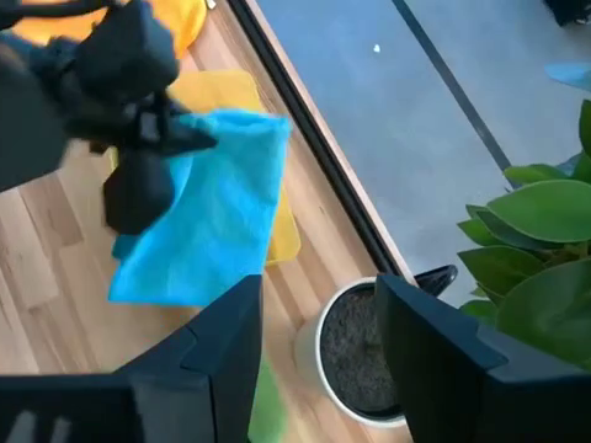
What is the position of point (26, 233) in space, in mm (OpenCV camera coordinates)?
(-306, 13, 442)

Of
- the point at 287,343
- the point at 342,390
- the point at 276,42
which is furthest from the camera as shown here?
the point at 276,42

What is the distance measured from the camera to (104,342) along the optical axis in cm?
43.2

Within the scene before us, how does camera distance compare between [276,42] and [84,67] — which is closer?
[84,67]

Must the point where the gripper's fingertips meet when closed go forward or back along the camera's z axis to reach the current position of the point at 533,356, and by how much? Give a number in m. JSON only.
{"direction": "back", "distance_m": 0.045}

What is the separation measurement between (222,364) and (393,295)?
45 mm

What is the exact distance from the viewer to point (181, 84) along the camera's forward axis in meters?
0.55

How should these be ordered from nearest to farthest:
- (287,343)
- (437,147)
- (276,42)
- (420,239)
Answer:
(287,343) < (276,42) < (420,239) < (437,147)

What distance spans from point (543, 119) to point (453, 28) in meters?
0.65

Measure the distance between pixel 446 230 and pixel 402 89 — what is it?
679 mm

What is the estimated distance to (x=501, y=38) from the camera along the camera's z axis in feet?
7.03

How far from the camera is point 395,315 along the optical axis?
0.09 metres

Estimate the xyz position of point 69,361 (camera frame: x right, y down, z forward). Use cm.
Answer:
(-24.2, 15.0, 41.7)

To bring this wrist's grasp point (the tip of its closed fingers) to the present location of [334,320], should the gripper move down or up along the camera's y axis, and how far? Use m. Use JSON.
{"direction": "down", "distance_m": 0.078}

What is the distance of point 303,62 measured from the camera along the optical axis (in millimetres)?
1727

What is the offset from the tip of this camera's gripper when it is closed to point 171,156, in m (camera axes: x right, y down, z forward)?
(-0.100, -0.067, 0.186)

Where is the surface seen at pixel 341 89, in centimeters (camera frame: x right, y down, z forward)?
(19.8, -57.2, 173.6)

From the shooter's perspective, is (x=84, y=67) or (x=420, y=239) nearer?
(x=84, y=67)

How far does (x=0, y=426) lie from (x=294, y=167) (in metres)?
0.54

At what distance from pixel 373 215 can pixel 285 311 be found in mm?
190

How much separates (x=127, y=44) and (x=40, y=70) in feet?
0.16

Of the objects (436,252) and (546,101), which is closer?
(436,252)

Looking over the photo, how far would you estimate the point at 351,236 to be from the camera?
1.840 ft

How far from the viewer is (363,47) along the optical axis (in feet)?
6.07

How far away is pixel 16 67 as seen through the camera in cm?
20.1

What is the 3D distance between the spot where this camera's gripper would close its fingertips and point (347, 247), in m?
0.45

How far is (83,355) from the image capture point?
42.3 cm
